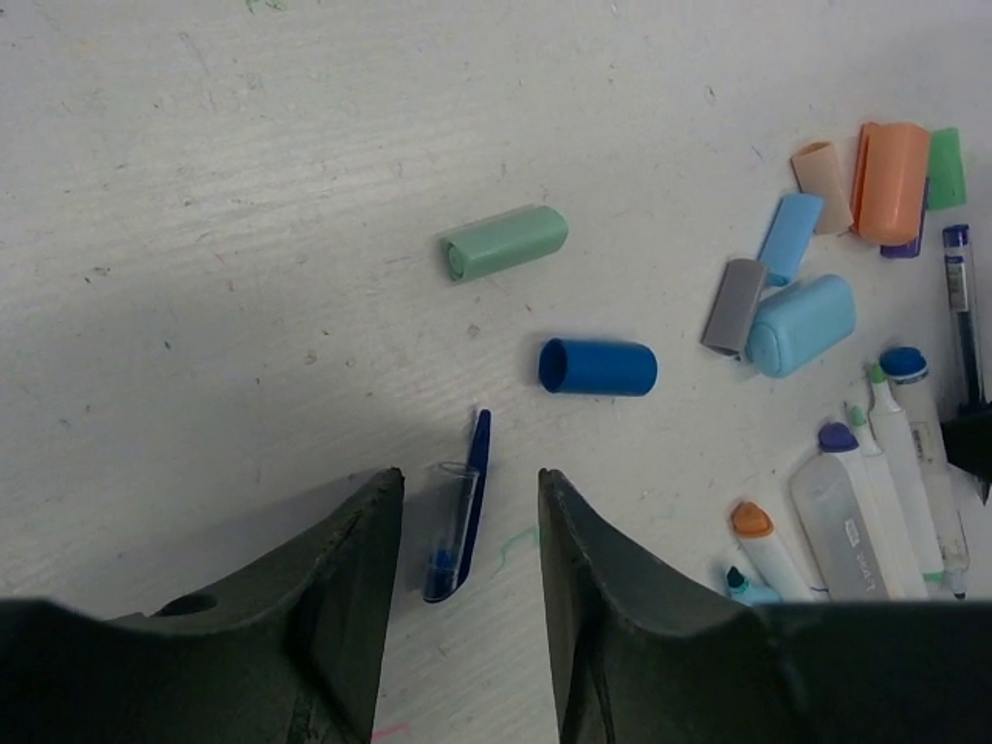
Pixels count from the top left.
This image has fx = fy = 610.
Prompt: Hey, how wide's the green cap at [529, 233]? Tell me briefly.
Response: Maybe 0.013 m.

Prompt: how long is the green cap at [529, 233] actually, not in the image
Tell me briefly.
Response: I'd put the green cap at [529, 233] at 0.032 m.

Prompt: Depth reading at the dark blue cap at [834, 434]? Tell me briefly.
Response: It's 0.227 m away.

